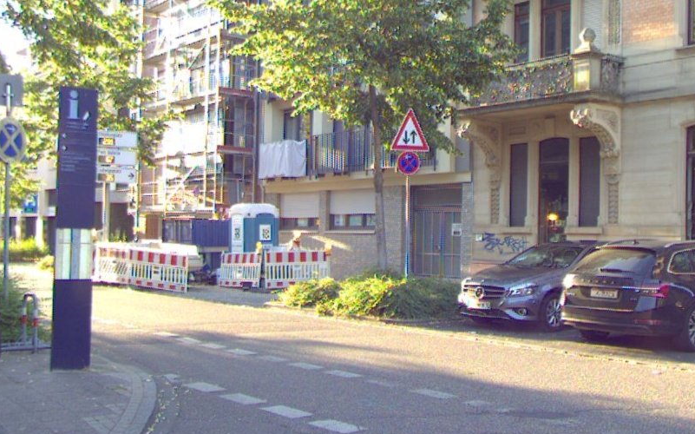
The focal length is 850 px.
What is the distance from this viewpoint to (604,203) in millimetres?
19909

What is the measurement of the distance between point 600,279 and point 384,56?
6953 millimetres

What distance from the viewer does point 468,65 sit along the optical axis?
668 inches

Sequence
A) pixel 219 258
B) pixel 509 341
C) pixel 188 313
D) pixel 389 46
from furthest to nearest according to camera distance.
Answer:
pixel 219 258 → pixel 389 46 → pixel 188 313 → pixel 509 341

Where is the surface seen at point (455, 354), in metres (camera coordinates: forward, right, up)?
(10.50, 1.32, -1.62)

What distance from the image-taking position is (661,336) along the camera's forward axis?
40.9ft

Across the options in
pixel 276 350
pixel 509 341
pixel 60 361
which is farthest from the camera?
pixel 509 341

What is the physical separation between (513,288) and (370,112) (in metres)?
5.33

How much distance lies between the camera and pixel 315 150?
28245 mm

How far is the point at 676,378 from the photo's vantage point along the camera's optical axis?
29.6 ft

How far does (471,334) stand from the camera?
12738 millimetres

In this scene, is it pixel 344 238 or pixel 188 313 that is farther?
pixel 344 238

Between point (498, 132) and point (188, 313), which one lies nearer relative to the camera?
point (188, 313)

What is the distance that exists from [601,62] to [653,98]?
1.44 m

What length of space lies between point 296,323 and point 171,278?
343 inches

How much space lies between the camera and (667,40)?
18.8 meters

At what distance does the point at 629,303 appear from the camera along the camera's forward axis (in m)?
11.5

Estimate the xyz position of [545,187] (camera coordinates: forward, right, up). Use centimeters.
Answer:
(2403, 553, 81)

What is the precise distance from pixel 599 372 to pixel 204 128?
2388cm

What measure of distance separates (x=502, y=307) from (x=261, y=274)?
9869 millimetres

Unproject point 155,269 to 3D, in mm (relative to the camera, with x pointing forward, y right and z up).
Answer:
(21952, -4958, -1299)

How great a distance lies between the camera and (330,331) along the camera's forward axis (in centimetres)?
1266

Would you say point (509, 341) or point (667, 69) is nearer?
point (509, 341)
